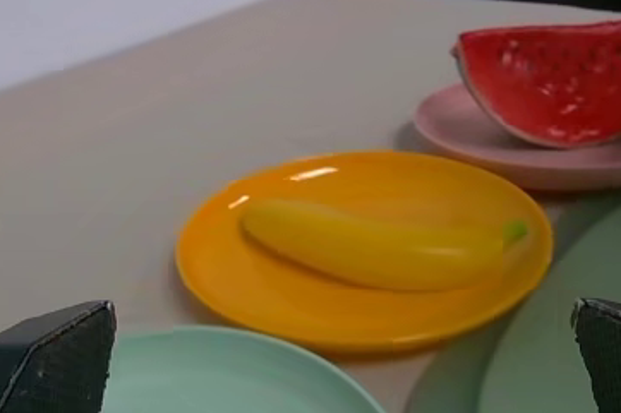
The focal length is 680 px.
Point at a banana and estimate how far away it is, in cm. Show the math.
Position in the image: (354, 249)
Opposite edges: (251, 237), (502, 260)
Size in the image = sqrt((502 - 251)^2 + (260 - 237)^2) = 252 px
Actual size: about 13.2 cm
Depth = focal length * actual size / size in the image = 680 * 13.2 / 252 = 35.6 cm
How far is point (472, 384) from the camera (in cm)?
27.6
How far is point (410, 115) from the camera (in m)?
0.527
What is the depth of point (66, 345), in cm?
8.3
